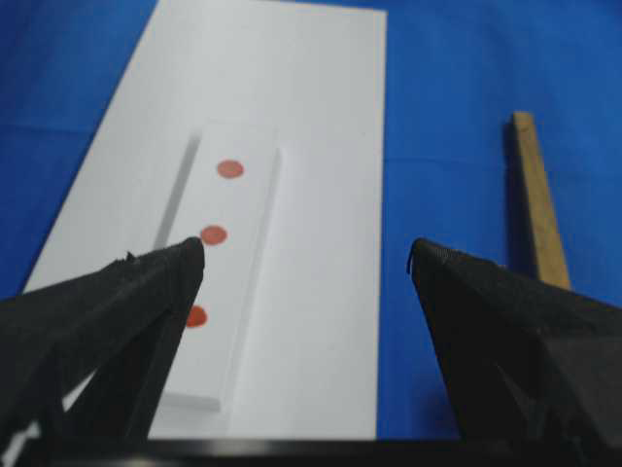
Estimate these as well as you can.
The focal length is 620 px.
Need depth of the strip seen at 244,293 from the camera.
0.370 metres
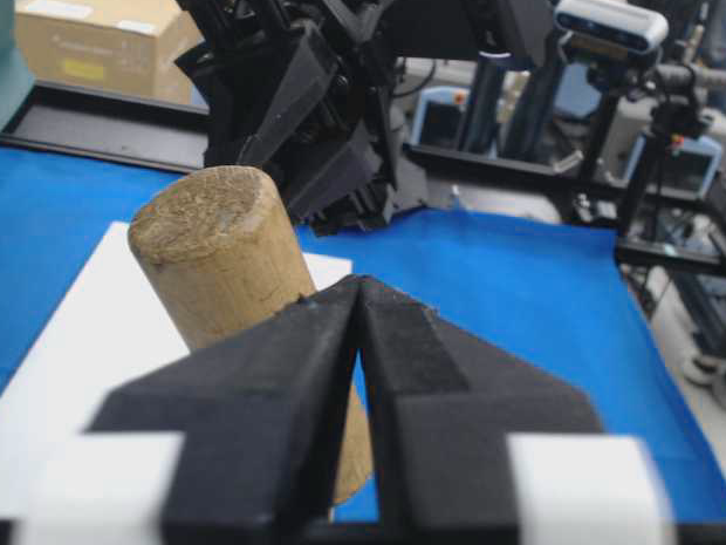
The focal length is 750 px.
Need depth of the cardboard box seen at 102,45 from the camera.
2.116 metres
